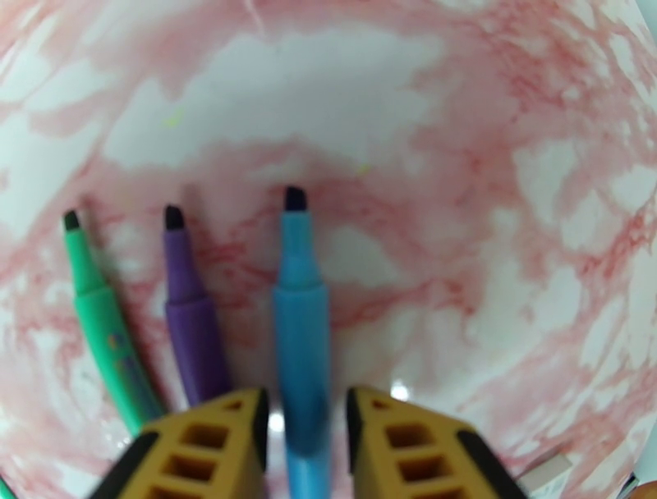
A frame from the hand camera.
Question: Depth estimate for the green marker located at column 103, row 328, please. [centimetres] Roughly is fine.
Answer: 9 centimetres

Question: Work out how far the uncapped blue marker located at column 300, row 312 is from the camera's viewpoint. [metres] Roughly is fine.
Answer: 0.09 metres

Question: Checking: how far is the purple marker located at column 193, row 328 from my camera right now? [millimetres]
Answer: 86 millimetres

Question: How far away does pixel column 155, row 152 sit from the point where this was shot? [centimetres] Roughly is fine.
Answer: 9 centimetres

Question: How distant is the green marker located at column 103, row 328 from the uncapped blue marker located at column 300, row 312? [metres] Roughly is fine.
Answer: 0.06 metres

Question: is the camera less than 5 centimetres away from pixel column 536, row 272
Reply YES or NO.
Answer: NO

